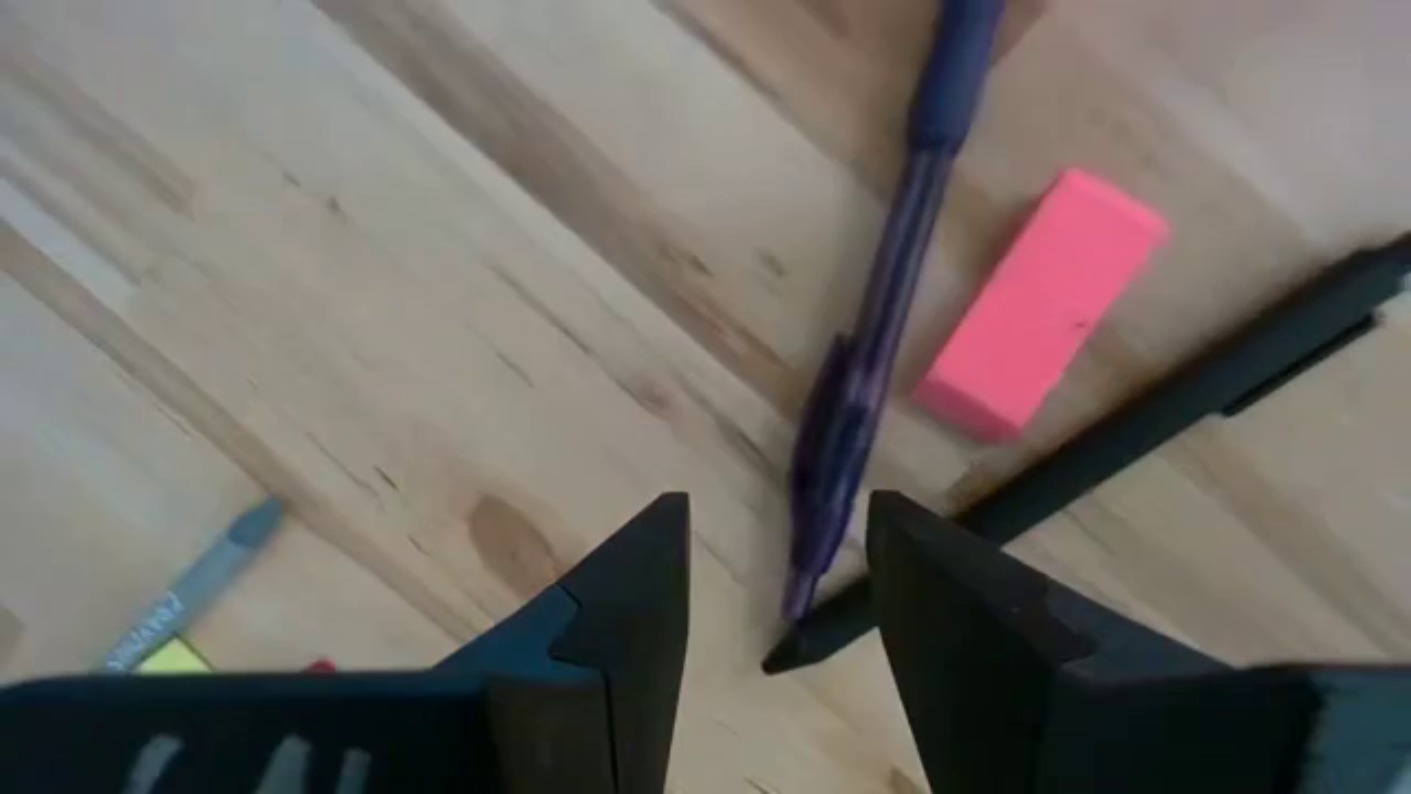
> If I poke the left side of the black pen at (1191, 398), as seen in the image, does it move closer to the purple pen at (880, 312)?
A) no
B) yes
A
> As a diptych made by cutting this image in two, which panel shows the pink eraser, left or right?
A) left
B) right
B
